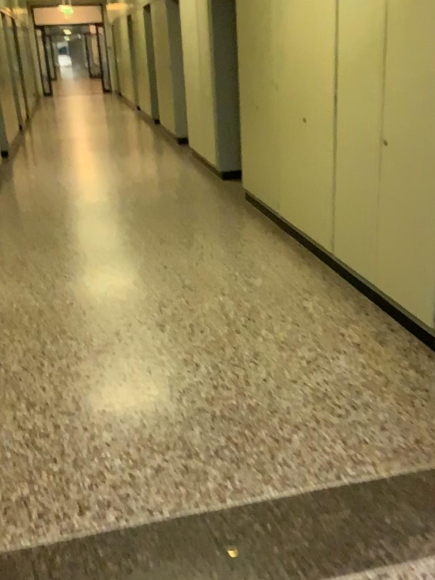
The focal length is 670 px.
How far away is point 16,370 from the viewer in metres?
3.42

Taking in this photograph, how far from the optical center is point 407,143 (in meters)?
3.22

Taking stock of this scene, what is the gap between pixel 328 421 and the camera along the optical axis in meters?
2.77

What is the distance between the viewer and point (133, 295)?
435 cm

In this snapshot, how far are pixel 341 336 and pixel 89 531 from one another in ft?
6.02

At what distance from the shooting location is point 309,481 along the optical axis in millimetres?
2393

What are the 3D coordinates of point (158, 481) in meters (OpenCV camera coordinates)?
(-0.22, 0.71, 2.45)

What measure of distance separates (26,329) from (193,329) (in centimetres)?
100

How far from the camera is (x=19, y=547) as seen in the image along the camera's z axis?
2.16 metres

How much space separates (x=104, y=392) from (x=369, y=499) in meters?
1.39

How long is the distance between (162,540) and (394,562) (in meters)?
0.74

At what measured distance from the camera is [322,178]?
4.45 m

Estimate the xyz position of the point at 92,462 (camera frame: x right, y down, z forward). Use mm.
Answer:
(-489, 674, 2599)

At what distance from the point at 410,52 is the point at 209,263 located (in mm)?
2188

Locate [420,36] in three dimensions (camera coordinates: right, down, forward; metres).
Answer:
(0.91, -1.14, 3.00)

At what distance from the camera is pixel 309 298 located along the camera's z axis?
4129 mm

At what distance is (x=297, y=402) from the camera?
9.63ft

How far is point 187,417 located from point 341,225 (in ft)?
6.20
